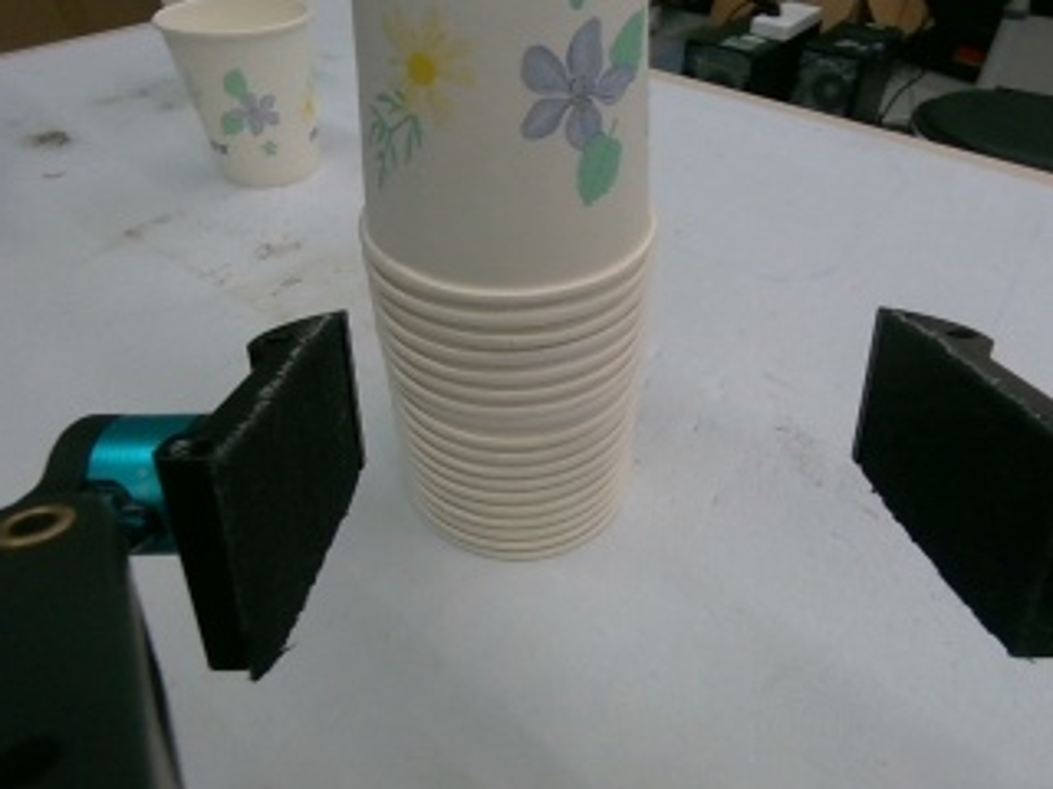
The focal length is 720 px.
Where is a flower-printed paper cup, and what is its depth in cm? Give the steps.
Pixel: (241, 44)
Opposite edges: (192, 97), (314, 85)
Apparent size = √((314 - 192)² + (97 - 85)²) = 123 px
Real size ≈ 5.9 cm
Depth = focal length · real size / apparent size = 720 · 5.9 / 123 = 34.5 cm
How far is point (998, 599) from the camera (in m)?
0.086
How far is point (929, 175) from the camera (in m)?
0.409
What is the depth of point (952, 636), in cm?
19.6
